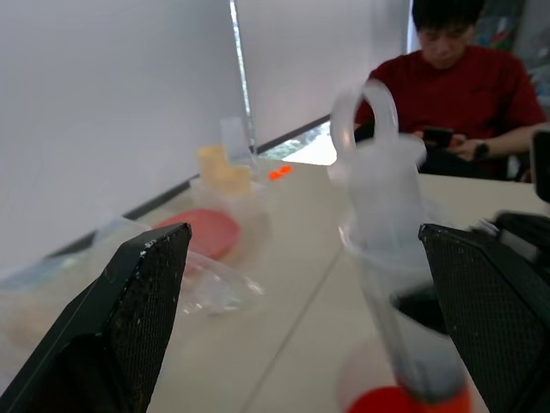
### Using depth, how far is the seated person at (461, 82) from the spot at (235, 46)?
70.9 cm

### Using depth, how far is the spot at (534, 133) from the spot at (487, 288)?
13.7 cm

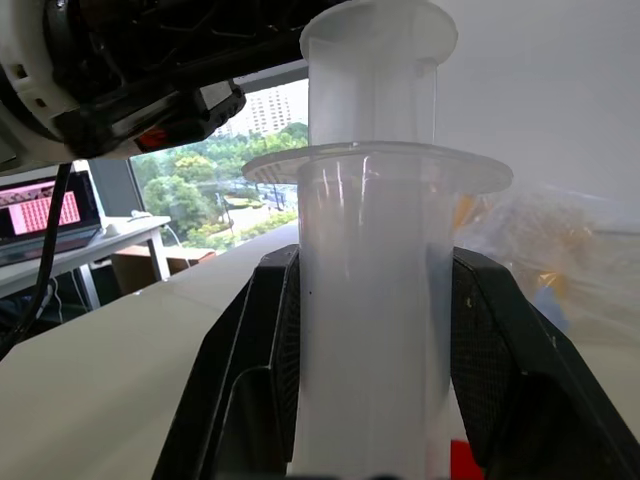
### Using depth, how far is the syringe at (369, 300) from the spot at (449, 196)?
2.8 cm

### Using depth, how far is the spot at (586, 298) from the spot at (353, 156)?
35.7 cm

